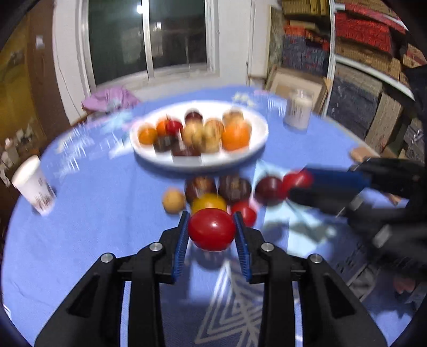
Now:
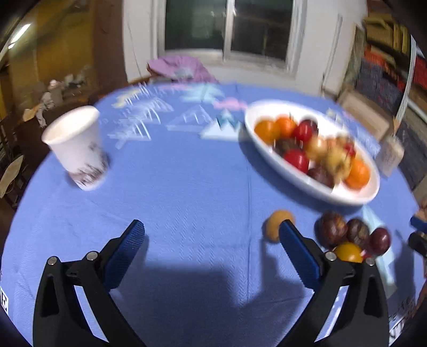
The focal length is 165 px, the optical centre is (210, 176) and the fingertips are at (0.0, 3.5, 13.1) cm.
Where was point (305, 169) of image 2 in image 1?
[177, 152]
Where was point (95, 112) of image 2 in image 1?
[38, 160]
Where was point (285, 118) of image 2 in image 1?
[163, 120]
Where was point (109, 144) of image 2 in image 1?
[54, 180]
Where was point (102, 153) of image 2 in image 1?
[49, 186]
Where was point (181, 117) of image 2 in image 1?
[99, 146]
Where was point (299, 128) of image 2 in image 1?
[167, 124]
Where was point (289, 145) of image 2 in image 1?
[161, 140]
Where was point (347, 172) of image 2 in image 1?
[216, 139]
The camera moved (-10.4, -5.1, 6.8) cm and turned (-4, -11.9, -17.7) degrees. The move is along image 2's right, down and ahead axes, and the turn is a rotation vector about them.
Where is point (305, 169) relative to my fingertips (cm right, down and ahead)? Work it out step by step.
Match in image 1: (177, 152)
Lens distortion: too large to triangulate
Depth by eye ≈ 16.1 cm
Right of the camera ≈ 10.6 cm
Down from the camera ≈ -0.7 cm
From the fingertips = (right, down, depth) - fingertips = (10.6, -0.7, 16.1) - (0.0, 3.5, 13.1) = (10.6, -4.2, 3.0) cm
Between the fingers? no
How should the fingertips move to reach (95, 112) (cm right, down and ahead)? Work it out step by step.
Match in image 1: (38, 160)
Lens distortion: too large to triangulate
Depth by eye ≈ 13.7 cm
Right of the camera ≈ -12.7 cm
Down from the camera ≈ -6.9 cm
From the fingertips = (right, down, depth) - fingertips = (-12.7, -6.9, 13.7) - (0.0, 3.5, 13.1) = (-12.7, -10.4, 0.6) cm
Between the fingers? no
